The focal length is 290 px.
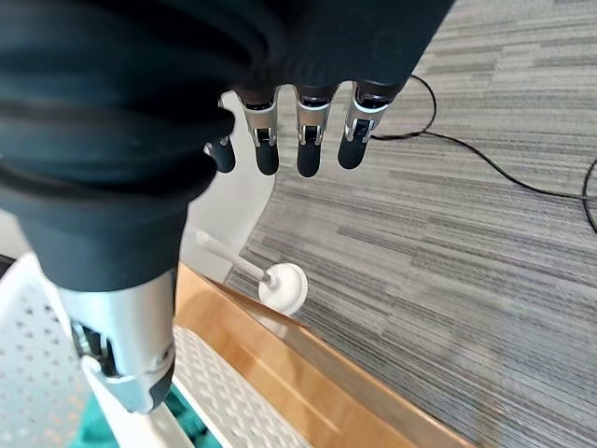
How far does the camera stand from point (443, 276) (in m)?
0.578

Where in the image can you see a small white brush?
[283, 285]

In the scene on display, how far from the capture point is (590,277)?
470mm

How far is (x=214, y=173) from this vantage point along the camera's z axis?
0.231 feet

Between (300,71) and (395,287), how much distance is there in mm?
602

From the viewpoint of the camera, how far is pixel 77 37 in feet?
0.131

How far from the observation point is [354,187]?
0.784m

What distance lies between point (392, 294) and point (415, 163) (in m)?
0.332

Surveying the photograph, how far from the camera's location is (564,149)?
573 mm

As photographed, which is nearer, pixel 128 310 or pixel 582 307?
pixel 128 310

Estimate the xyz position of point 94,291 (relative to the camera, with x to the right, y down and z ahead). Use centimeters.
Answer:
(-3.9, 1.1, 6.0)

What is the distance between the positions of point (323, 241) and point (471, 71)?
579 millimetres

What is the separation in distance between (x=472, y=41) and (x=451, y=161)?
40.1cm

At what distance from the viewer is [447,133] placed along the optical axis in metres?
0.715

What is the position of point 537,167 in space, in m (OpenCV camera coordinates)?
(0.501, -0.139, 0.583)

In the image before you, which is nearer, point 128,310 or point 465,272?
point 128,310

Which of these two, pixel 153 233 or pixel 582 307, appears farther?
pixel 582 307

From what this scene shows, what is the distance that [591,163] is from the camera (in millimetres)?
539
